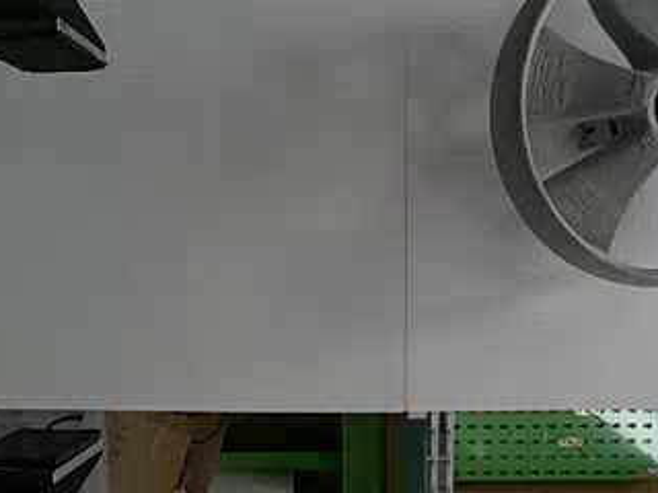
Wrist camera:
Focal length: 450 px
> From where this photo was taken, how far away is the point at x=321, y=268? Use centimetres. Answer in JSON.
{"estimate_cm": 47}
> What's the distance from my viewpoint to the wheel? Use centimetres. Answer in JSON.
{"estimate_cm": 36}
